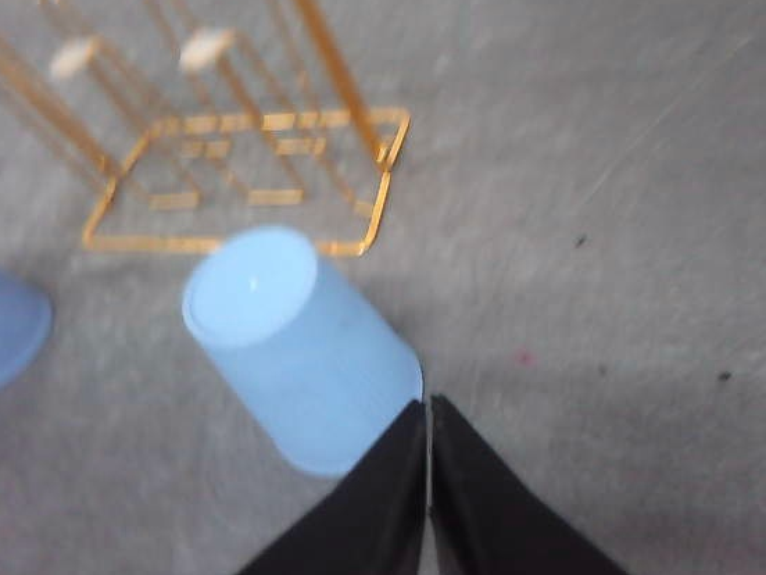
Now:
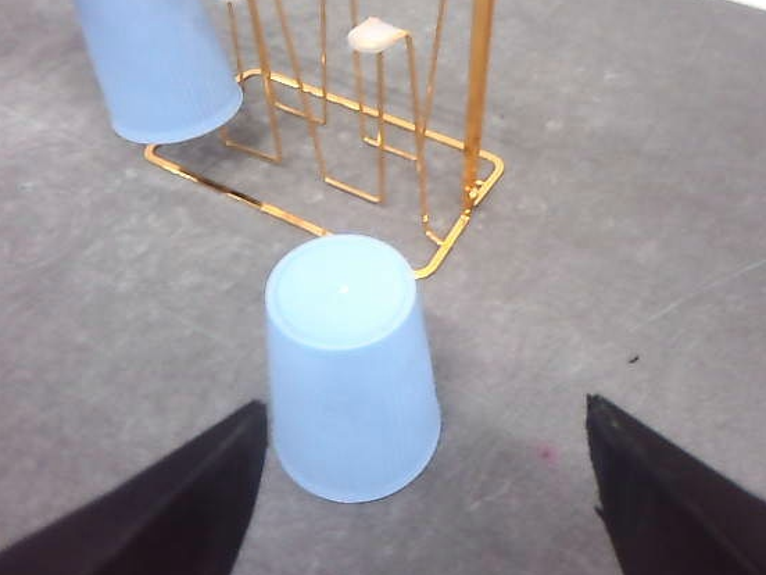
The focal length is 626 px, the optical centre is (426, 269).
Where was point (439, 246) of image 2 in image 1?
[371, 215]
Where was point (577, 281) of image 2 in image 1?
[508, 192]
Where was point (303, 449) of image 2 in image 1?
[293, 439]
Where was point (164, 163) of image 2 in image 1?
[102, 244]
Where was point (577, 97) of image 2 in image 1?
[458, 27]
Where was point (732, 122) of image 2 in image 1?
out of view
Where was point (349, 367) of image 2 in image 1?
[284, 345]
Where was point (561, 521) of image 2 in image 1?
[556, 410]
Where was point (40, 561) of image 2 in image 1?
on the gripper
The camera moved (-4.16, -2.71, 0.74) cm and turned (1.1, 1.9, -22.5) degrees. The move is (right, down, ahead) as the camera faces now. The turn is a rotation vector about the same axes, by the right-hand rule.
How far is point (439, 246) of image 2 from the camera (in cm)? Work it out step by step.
In image 1: (371, 215)
Lens distortion: small
Corrected for the turn = (371, 215) rotated by (-1.1, -1.9, 22.5) degrees = (373, 206)
Disparity in x = 373 - 439 = -66 px
Pixels from centre = 373 - 426 = -53 px
Depth = (focal length * move right - pixels from centre * move ahead) / disparity = (626 * (-4.16) - (-53) * 0.74) / (-66) = (-2604.16 - (-39.22)) / (-66) = -2564.94 / (-66) = 38.9 cm
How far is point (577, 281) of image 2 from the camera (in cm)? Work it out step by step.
In image 1: (508, 192)
Lens distortion: small
Corrected for the turn = (508, 192) rotated by (-1.1, -1.9, 22.5) degrees = (508, 237)
Disparity in x = 508 - 577 = -69 px
Pixels from centre = 508 - 426 = 82 px
Depth = (focal length * move right - pixels from centre * move ahead) / disparity = (626 * (-4.16) - 82 * 0.74) / (-69) = (-2604.16 - 60.68) / (-69) = -2664.84 / (-69) = 38.6 cm
